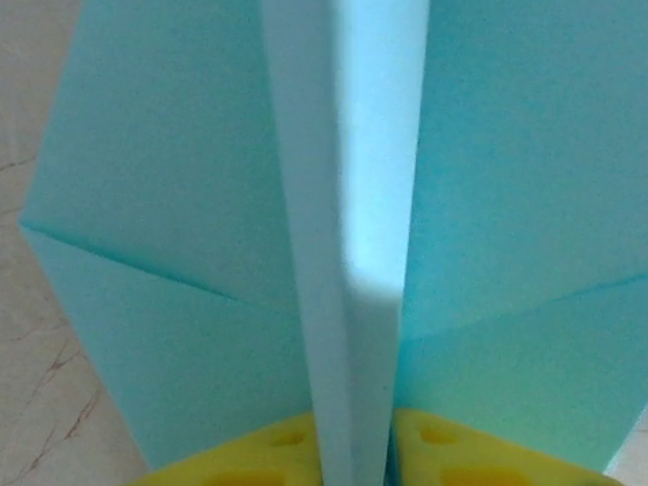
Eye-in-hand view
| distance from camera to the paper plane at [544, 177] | 8.5 centimetres. |
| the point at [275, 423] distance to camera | 9.2 centimetres. |
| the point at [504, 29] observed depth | 8.1 centimetres. |
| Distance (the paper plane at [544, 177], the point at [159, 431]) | 7.7 centimetres. |
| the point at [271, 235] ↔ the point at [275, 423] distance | 3.2 centimetres. |
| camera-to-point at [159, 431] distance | 9.3 centimetres. |
